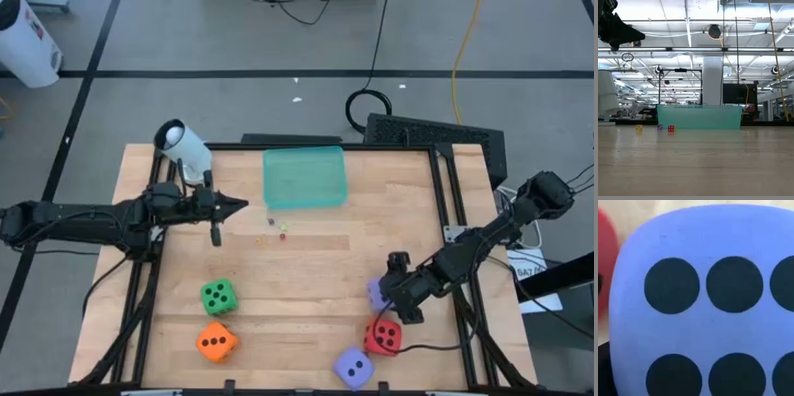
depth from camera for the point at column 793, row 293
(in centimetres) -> 6.1 cm
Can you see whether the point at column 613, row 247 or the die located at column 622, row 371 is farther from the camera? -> the point at column 613, row 247
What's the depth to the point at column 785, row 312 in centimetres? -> 6.1 cm
